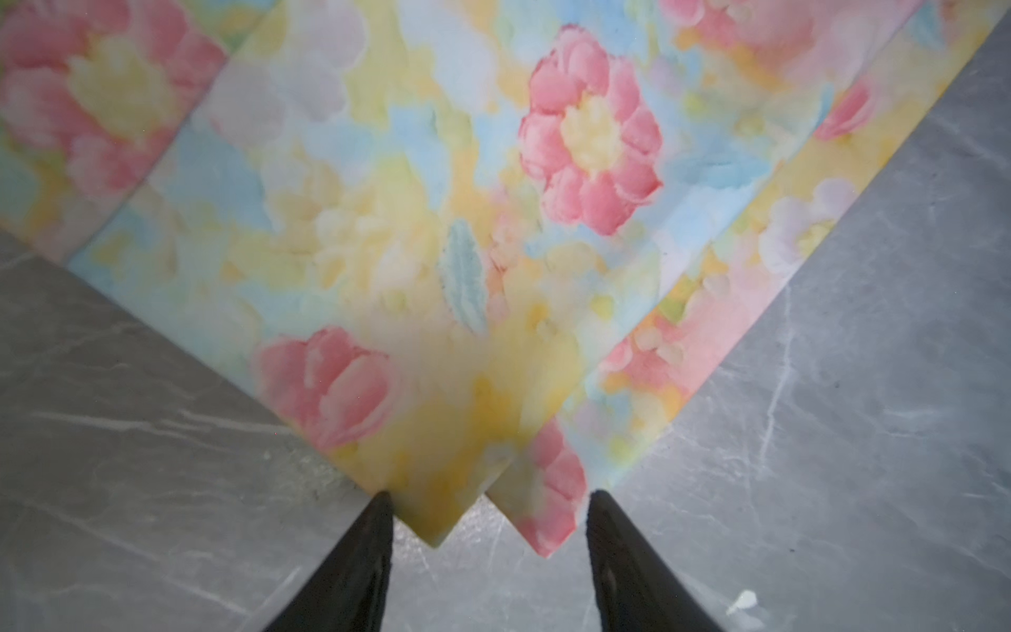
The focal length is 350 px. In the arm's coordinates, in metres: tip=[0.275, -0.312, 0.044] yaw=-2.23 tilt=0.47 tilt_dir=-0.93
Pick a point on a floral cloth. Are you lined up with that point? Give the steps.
Floral cloth: at (440, 185)
Spot straight below the gripper: (485, 494)
Offset right in the image ≈ -0.012 m
Offset up in the image ≈ 0.083 m
Image right, in the arm's axes = (cos(yaw), sin(yaw)) = (cos(-2.23), sin(-2.23)) = (-0.612, -0.790)
Image up, in the arm's axes = (-sin(yaw), cos(yaw)) = (0.790, -0.612)
Move = offset right × image right + offset up × image up = -0.012 × (-0.612, -0.790) + 0.083 × (0.790, -0.612) = (0.073, -0.041) m
Target = tip + move = (0.275, -0.312) + (0.073, -0.041) = (0.348, -0.353) m
Length of the move = √(0.073² + (-0.041)²) = 0.084 m
Lined up (within 0.02 m)? 0.084 ≥ 0.02, so no
